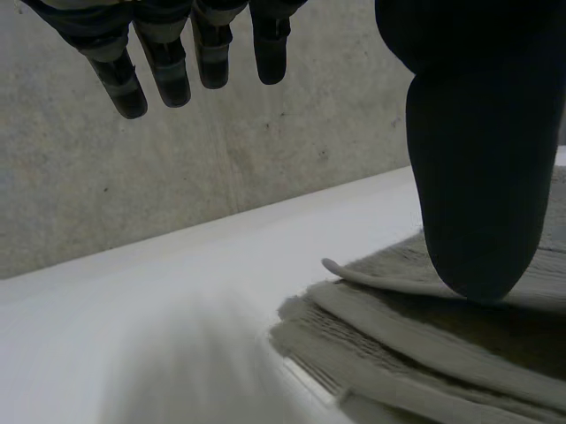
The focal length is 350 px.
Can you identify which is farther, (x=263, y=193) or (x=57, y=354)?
(x=263, y=193)

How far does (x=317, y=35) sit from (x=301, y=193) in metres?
0.32

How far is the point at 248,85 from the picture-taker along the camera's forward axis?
0.65m

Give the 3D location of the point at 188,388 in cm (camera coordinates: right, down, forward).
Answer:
(-8.1, 14.9, 29.6)

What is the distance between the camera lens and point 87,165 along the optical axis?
0.56 meters

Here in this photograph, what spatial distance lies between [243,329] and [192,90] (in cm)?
43.8

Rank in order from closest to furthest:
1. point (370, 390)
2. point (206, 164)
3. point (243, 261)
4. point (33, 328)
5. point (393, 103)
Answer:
point (370, 390), point (33, 328), point (243, 261), point (206, 164), point (393, 103)

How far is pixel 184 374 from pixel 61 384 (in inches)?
4.16

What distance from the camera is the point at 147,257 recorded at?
0.52m

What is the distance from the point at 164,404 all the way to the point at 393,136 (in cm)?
72.1

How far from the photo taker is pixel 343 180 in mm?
768

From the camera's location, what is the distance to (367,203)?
63.8cm

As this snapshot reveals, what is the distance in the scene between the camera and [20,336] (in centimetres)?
35.9

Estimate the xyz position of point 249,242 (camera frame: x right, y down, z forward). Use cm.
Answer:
(-5.2, 4.2, 53.5)

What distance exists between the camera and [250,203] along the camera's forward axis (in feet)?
2.25

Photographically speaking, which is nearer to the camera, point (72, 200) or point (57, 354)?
point (57, 354)

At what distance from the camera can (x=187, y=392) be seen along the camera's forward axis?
0.29 m
